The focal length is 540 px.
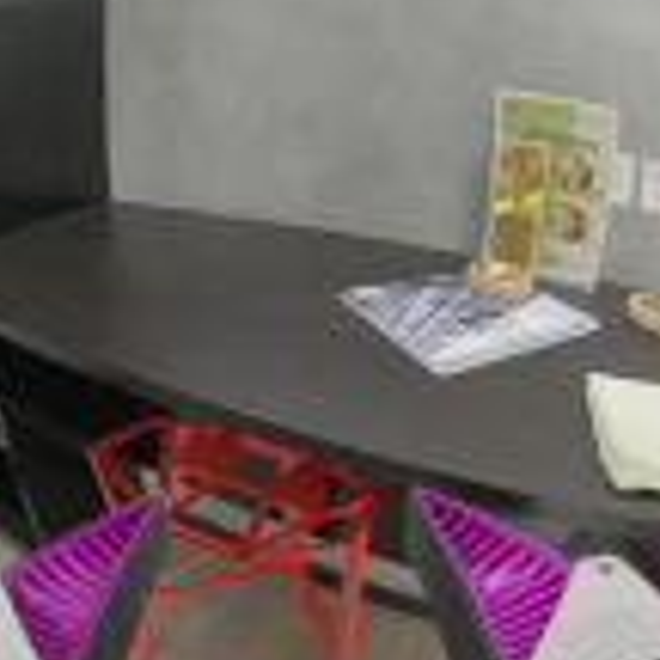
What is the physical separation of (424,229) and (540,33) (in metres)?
0.425

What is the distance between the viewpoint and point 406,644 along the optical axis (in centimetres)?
124.2

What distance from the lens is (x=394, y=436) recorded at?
474 mm

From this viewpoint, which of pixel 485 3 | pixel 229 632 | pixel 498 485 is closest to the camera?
pixel 498 485

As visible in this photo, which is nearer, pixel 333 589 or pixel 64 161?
pixel 64 161

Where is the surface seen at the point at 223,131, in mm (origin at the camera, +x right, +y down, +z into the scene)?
(-221, -418, 1059)

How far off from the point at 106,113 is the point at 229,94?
364 mm

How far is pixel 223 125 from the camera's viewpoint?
41.46 inches

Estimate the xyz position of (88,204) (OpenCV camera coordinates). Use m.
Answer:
(-0.582, -0.301, 1.181)

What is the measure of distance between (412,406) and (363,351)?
0.117m

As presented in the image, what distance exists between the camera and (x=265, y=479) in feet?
2.753

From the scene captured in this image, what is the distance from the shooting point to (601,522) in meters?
0.390

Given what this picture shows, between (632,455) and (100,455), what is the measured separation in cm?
67.2

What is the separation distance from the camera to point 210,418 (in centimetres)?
51.4

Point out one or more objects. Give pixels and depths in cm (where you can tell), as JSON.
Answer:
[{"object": "dark table", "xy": [204, 271], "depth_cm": 81.4}, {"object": "upright leaflet stand", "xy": [553, 192]}, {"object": "open magazine", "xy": [467, 320], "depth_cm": 68.0}, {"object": "red stool", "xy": [247, 504]}]

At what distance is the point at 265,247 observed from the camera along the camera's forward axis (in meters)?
0.941

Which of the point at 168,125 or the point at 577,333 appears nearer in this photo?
the point at 577,333

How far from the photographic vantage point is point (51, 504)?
1176mm
